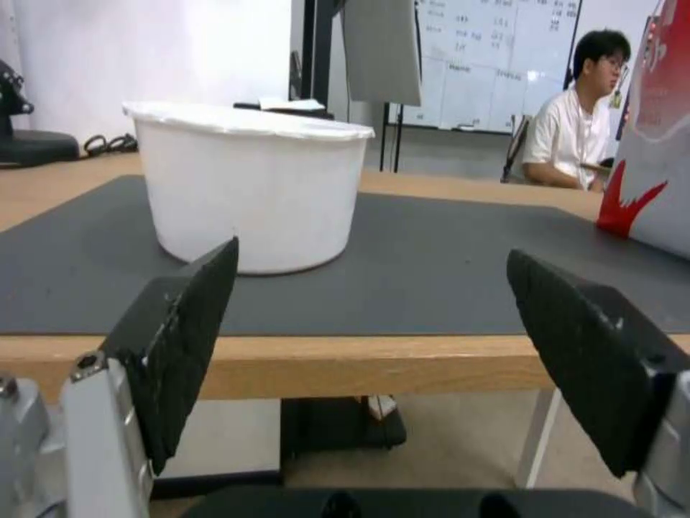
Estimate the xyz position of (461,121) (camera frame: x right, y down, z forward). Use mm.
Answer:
(960, -866, 2868)

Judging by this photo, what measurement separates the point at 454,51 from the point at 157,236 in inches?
112.28

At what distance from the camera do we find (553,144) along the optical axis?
1960 mm

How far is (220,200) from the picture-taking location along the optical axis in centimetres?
26.3

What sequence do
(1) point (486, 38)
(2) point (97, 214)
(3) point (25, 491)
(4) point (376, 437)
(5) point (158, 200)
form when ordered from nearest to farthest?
(3) point (25, 491)
(5) point (158, 200)
(2) point (97, 214)
(4) point (376, 437)
(1) point (486, 38)

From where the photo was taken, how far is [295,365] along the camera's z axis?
227mm

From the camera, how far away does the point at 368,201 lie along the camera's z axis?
57.2 cm

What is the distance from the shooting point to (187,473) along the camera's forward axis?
1.021 metres

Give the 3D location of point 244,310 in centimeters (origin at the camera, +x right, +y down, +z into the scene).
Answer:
(-7.4, 2.7, 25.4)

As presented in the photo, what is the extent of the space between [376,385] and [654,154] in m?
0.497

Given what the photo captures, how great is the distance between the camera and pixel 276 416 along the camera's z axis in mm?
1023

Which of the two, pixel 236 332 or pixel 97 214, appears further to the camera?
pixel 97 214

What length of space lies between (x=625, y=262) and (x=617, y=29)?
3.389 m

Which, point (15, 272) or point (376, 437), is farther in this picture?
point (376, 437)

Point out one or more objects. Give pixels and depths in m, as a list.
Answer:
- dark grey mat [432, 259]: 0.381 m
- white bowl [251, 190]: 0.261 m

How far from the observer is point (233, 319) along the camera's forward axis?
0.802 feet

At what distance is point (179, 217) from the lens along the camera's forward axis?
0.281 metres

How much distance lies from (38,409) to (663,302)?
1.601 ft
